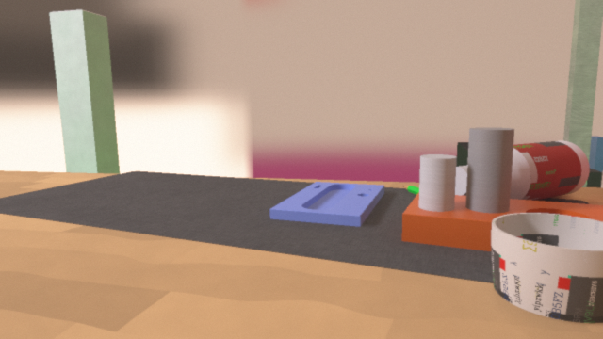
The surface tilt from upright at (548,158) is 36°.
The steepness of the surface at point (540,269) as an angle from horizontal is 87°.
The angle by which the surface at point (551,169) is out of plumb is 15°.
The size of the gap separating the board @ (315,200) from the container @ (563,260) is 136 mm.
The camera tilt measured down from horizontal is 9°.
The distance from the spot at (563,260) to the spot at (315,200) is 287 mm.
